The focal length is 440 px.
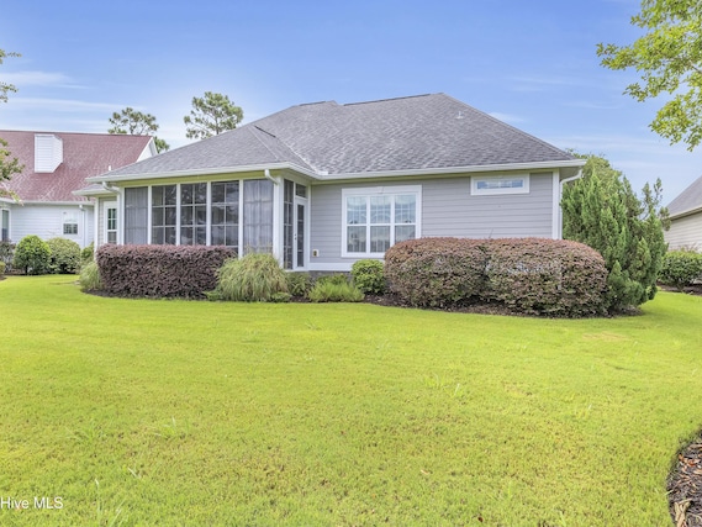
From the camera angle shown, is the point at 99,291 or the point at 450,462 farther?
the point at 99,291

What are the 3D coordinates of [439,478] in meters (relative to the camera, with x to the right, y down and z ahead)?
(0.48, 1.15, 2.37)

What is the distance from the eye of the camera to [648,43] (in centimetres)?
548

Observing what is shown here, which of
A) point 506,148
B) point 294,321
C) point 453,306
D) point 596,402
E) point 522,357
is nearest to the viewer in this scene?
point 596,402

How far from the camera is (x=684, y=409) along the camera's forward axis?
3.45 meters

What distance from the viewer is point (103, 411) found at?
3.12 meters

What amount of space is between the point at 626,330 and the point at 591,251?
175 centimetres

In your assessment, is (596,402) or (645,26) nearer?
(596,402)

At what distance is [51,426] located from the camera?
9.43ft

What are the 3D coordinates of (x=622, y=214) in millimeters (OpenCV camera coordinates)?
(5054, -921, 8277)

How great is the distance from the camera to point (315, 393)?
3.58m

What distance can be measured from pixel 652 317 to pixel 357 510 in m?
7.97

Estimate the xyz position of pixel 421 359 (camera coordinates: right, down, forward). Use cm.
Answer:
(74, 102, 468)

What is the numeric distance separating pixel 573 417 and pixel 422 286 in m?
5.56

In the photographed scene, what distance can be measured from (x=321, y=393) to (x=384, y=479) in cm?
131

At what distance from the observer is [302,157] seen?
1233cm

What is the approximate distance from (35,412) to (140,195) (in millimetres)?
9929

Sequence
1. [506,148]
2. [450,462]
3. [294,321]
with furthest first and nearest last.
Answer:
[506,148]
[294,321]
[450,462]

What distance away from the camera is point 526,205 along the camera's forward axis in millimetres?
10060

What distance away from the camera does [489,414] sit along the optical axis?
126 inches

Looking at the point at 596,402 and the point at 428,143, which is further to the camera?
the point at 428,143

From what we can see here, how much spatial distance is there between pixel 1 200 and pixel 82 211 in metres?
3.06

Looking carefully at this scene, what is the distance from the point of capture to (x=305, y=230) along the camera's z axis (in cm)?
1170
